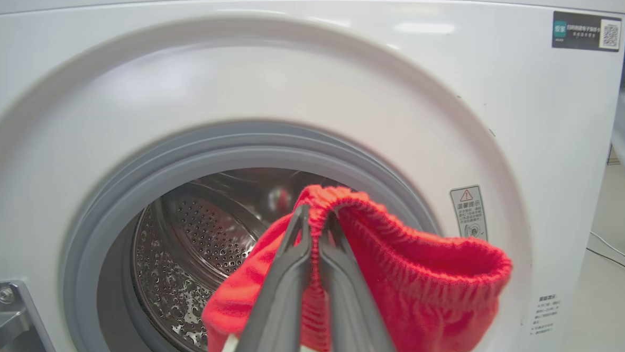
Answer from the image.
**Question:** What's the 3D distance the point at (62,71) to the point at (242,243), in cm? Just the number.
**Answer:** 42.6

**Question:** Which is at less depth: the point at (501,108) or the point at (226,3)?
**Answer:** point at (226,3)

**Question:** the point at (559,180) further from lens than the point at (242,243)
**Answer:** no

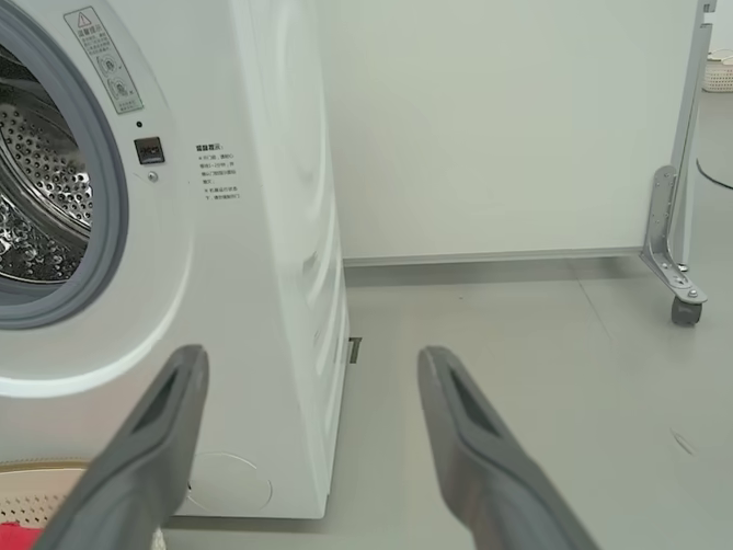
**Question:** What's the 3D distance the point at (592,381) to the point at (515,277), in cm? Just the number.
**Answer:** 33.7

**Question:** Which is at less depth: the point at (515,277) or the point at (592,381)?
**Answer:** point at (592,381)

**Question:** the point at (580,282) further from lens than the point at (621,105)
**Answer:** yes

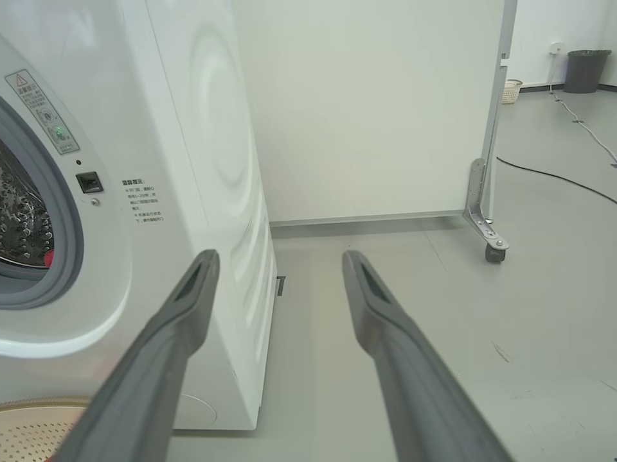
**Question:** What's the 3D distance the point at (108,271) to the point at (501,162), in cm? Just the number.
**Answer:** 155.6

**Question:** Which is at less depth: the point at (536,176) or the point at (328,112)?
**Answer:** point at (328,112)

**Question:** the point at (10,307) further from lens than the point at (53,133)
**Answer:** yes

